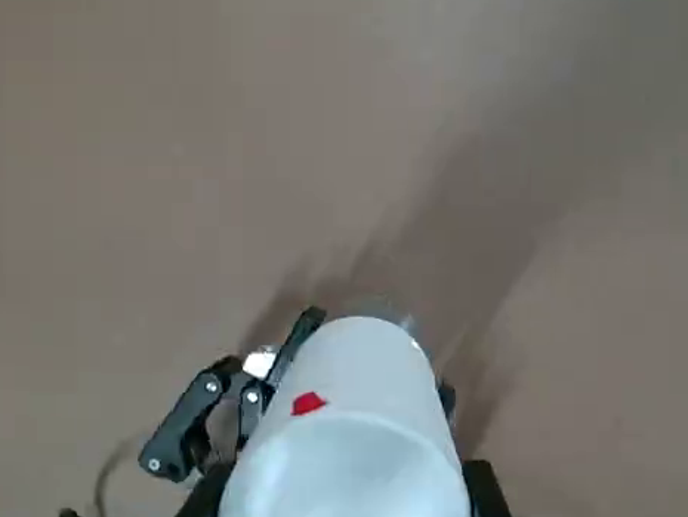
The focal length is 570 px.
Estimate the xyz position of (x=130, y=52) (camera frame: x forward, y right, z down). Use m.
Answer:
(0.307, -0.110, -0.106)

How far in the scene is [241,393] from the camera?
0.24m

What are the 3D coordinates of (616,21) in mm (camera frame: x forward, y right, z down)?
(268, 131, -114)

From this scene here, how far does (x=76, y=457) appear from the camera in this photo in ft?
1.12

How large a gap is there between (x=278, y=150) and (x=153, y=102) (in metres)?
0.07

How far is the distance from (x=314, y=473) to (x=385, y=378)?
38 mm

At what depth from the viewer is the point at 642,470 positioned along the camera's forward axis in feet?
0.96

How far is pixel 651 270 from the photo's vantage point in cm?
28.0

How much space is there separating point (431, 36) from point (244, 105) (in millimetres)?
100

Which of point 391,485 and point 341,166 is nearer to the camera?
point 391,485

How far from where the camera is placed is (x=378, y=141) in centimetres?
29.3

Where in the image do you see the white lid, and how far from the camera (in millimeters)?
[341, 489], 123 millimeters

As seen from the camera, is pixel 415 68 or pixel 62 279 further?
pixel 62 279

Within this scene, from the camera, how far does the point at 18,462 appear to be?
348 mm

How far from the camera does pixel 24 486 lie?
0.35 meters

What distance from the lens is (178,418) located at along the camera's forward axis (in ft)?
0.82

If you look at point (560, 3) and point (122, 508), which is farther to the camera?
point (122, 508)

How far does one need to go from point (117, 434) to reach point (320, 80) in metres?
0.23
